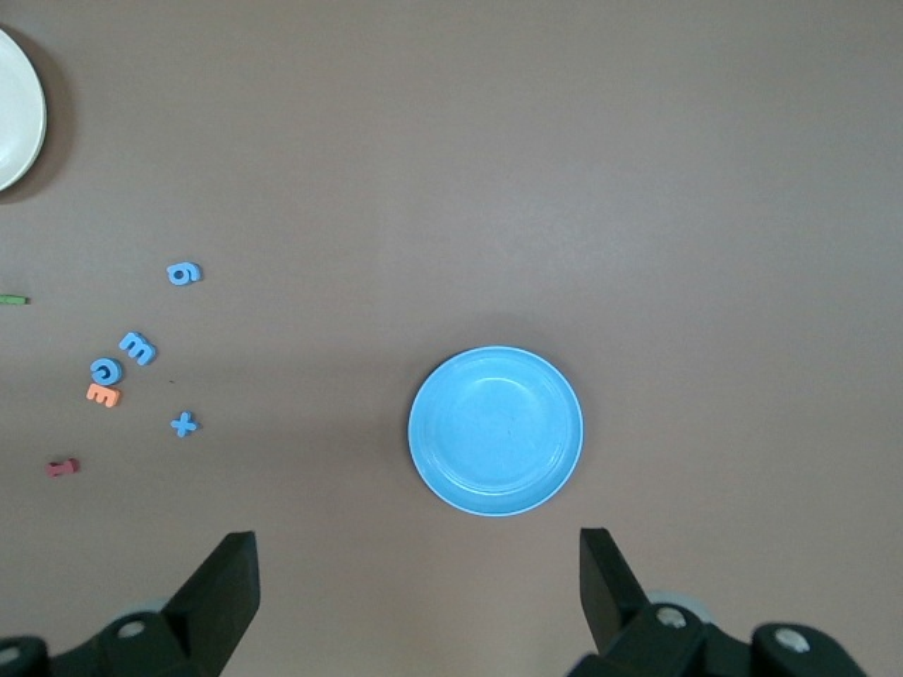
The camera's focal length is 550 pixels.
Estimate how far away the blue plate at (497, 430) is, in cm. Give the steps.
True size ≈ 19.7 cm
Edge pixels: (408, 431), (583, 431)
Size in the image = 583 - 408 = 175 px
Distance = focal length · true size / size in the image = 550 · 19.7 / 175 = 61.9 cm
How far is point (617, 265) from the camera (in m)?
0.619
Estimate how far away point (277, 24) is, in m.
0.594
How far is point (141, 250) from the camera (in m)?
0.620
